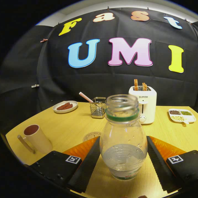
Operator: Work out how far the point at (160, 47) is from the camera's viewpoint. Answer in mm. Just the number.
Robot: 463
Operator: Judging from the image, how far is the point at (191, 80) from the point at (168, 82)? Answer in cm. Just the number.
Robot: 25.3
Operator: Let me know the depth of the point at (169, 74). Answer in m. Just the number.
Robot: 0.507
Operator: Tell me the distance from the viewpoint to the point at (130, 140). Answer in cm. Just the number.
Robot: 9.2
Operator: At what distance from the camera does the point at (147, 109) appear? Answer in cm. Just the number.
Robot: 31.7
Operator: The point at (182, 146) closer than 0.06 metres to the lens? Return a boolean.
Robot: false
